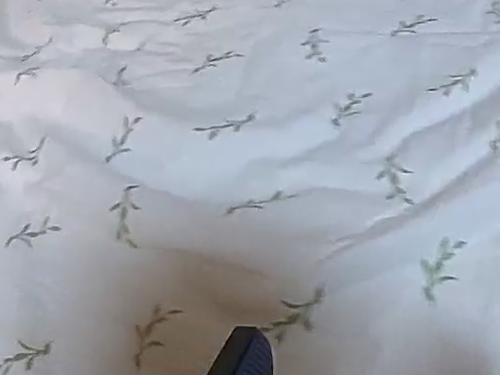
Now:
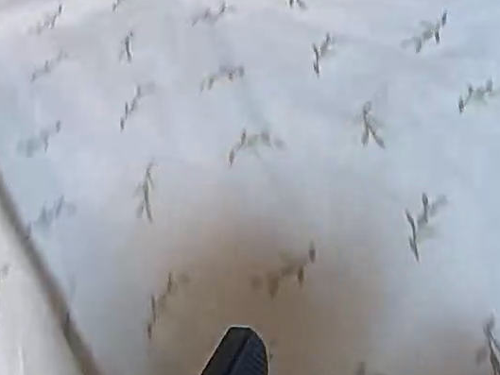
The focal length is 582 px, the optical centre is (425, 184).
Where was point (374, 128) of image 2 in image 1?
out of view
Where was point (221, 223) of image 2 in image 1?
out of view
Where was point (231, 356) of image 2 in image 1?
on the gripper
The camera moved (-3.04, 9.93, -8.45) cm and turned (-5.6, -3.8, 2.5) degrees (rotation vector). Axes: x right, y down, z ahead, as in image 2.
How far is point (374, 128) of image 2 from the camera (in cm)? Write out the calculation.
In image 1: out of view, so can't triangulate
Depth ≈ 23.9 cm
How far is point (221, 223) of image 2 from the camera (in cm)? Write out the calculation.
In image 1: out of view, so can't triangulate
Depth ≈ 21.0 cm
